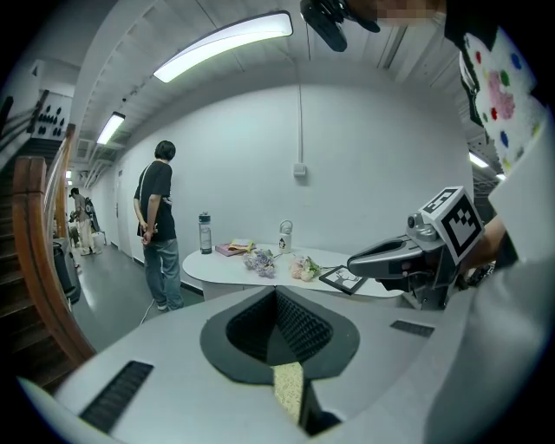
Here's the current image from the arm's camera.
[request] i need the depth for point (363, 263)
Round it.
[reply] 12 cm
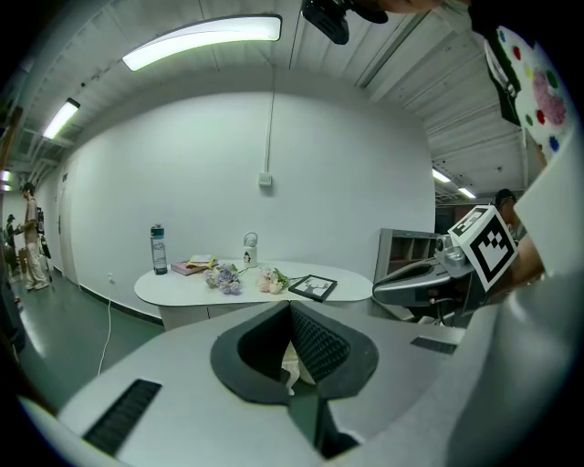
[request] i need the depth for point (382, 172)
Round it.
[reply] 105 cm
